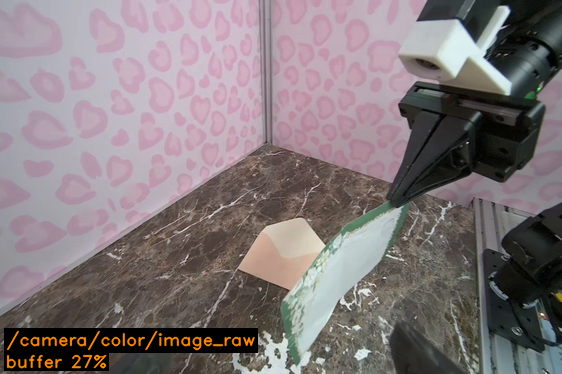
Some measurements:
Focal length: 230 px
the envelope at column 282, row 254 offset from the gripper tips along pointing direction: 338 millimeters
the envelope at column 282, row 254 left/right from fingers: 6 millimeters to the right
